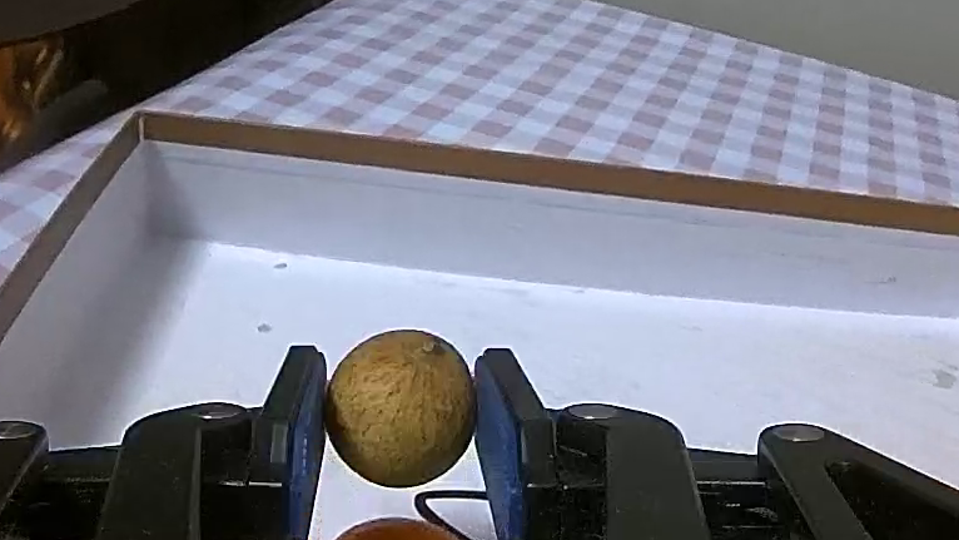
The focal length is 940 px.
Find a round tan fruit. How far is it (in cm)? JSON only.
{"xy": [398, 396], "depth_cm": 13.3}
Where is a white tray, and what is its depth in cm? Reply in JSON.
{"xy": [934, 333], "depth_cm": 28.8}
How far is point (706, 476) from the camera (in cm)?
9.3
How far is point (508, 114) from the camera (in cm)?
43.5
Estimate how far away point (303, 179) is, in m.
0.295
